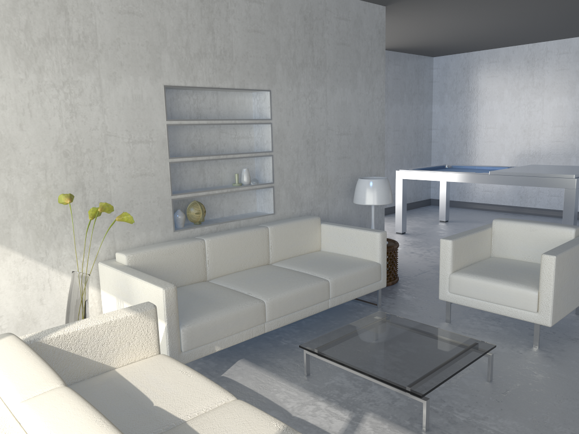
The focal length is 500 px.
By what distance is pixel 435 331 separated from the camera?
9.49 feet

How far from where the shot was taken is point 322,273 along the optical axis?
3479mm

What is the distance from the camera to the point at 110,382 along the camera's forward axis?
6.59ft

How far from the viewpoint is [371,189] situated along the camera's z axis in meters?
4.25

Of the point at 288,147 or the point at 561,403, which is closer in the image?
the point at 561,403

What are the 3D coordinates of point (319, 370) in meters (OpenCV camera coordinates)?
(0.17, 0.88, 2.86)

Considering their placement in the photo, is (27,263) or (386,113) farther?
(386,113)

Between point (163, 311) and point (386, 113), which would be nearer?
point (163, 311)

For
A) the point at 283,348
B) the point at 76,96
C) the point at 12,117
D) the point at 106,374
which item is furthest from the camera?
the point at 283,348

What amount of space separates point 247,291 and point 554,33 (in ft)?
18.7

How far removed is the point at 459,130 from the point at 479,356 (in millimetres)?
6318

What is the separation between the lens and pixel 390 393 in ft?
8.53

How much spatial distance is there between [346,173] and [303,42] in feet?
4.07

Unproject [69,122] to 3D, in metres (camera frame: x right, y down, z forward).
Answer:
(-1.28, -0.55, 2.91)

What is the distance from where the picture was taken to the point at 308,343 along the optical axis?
2.77m

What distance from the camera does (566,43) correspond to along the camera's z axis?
272 inches

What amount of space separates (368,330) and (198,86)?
6.52 feet

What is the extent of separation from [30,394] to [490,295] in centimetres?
271

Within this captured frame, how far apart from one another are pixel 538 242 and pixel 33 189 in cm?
329

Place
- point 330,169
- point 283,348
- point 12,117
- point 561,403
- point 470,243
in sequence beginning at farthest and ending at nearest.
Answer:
point 330,169 → point 470,243 → point 283,348 → point 12,117 → point 561,403

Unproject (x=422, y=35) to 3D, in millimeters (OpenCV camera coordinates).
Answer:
(1688, -2308, 6385)

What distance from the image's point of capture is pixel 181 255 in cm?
325

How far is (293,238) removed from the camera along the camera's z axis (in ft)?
12.9
